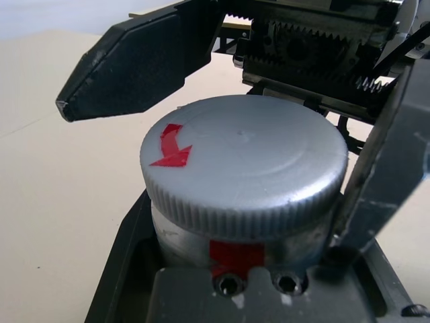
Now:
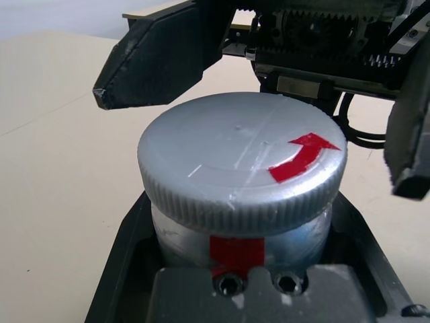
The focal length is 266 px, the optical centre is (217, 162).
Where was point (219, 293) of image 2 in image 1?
on the gripper
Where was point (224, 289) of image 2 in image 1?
on the gripper
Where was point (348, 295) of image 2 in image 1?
on the gripper
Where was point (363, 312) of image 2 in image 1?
on the gripper
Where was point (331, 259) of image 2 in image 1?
on the gripper
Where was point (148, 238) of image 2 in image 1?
on the gripper
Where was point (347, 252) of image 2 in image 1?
on the gripper
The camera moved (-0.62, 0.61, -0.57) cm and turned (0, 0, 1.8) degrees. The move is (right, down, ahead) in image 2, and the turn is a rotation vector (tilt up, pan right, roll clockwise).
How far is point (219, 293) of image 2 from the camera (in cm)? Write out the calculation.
In image 1: it moves with the camera, so can't triangulate
Depth by eye ~ 5.8 cm
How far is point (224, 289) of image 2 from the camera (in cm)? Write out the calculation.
In image 1: it moves with the camera, so can't triangulate
Depth by eye ~ 6.2 cm
